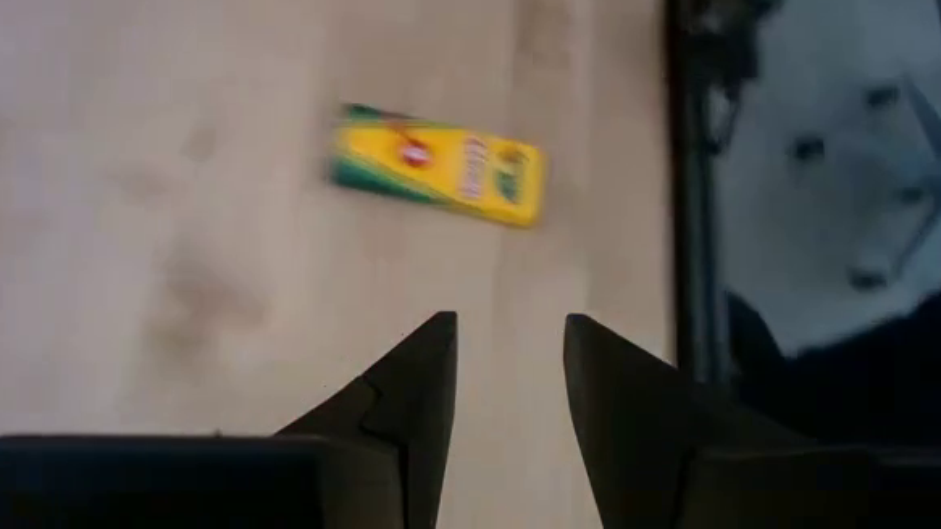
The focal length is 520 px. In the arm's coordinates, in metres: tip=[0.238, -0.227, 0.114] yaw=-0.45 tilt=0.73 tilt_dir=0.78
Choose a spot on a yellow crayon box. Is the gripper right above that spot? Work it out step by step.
Yellow crayon box: pixel (431, 163)
Spot straight below the gripper: (400, 381)
Error right in the image ~ 0.009 m
Error up in the image ~ 0.099 m
Image right, in the arm's axes = (cos(yaw), sin(yaw)) = (cos(-0.45), sin(-0.45)) = (0.900, -0.435)
Image up, in the arm's axes = (-sin(yaw), cos(yaw)) = (0.435, 0.900)
Move = error right * image right + error up * image up = 0.009 * (0.900, -0.435) + 0.099 * (0.435, 0.900) = (0.051, 0.085) m
Goal = tip + move = (0.238, -0.227) + (0.051, 0.085) = (0.289, -0.142) m
Distance to move = sqrt(0.051**2 + 0.085**2) = 0.099 m
Lined up (within 0.02 m)? 0.099 >= 0.02, so no
